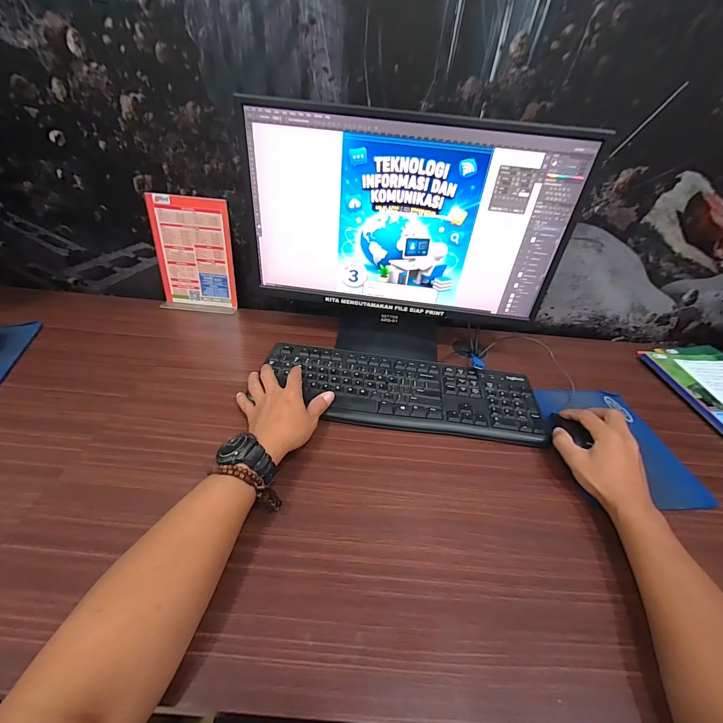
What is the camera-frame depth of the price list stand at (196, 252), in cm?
66.7
